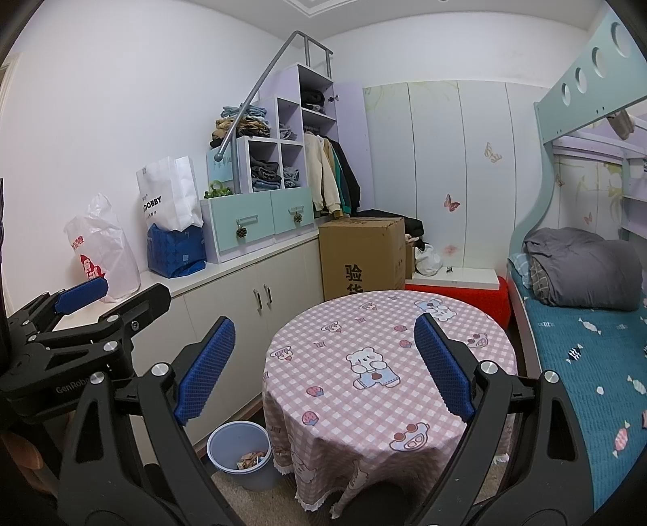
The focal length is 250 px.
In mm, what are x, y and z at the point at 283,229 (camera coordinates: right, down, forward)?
(-237, -112, 1398)

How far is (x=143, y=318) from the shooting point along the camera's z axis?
0.103m

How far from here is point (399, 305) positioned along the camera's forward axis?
2.272 ft

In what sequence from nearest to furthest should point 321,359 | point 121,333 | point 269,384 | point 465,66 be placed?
point 121,333
point 269,384
point 321,359
point 465,66

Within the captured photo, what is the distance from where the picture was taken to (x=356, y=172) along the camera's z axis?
1.926 metres

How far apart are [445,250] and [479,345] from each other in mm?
1492

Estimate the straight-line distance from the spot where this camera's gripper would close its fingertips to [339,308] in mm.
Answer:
608

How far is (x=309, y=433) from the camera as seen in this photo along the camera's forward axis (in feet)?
1.020

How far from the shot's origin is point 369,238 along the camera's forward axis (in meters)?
1.330

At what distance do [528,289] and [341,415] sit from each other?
141.5cm

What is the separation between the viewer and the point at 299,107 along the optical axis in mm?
1471

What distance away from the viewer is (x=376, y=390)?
38.8 cm

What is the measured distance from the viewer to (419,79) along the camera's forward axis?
1523mm

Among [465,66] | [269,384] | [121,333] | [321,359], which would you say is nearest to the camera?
[121,333]

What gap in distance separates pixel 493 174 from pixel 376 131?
0.979m

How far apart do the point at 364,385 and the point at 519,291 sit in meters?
1.359

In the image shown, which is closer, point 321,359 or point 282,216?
point 321,359

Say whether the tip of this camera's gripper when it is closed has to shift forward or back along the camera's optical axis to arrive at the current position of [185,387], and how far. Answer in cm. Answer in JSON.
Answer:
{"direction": "back", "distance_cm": 6.6}

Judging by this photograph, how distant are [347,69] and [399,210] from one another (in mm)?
1348

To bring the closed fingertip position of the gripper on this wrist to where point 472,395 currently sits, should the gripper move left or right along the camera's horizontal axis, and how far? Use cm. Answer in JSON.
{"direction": "right", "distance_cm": 4.6}

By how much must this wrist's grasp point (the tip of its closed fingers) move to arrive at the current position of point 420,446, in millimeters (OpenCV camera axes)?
(135, 245, 125)

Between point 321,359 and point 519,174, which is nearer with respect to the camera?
point 321,359

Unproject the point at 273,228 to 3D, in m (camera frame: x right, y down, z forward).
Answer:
(-0.281, -0.116, 1.328)

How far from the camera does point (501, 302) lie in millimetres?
1316

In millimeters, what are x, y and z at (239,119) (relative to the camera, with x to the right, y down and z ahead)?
(-438, -660, 1092)

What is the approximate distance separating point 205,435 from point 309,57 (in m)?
2.463

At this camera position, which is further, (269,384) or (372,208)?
(372,208)
